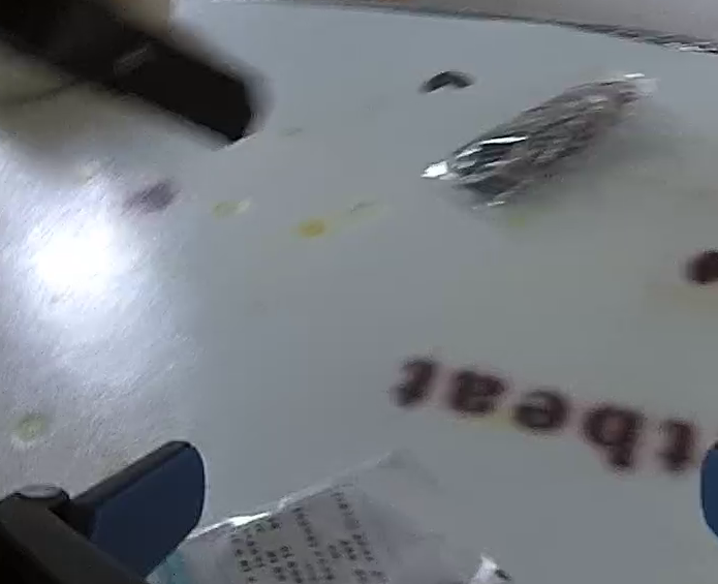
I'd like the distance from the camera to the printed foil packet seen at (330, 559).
about 9.2 inches

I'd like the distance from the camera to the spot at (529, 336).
about 12.0 inches

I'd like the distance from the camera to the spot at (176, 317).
about 13.2 inches

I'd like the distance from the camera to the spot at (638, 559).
about 8.8 inches

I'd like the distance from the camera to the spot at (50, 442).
about 11.4 inches

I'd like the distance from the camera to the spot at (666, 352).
about 11.3 inches

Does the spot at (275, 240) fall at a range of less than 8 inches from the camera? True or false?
false

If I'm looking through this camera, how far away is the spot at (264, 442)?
about 11.0 inches

